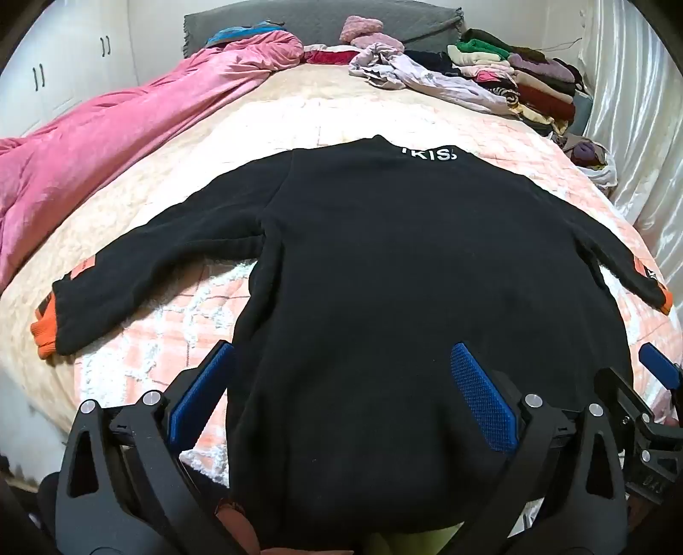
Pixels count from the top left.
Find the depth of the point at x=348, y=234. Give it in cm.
22.9 cm.

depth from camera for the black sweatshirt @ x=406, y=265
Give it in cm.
That's 21.1 cm.

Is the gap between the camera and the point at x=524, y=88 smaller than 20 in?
No

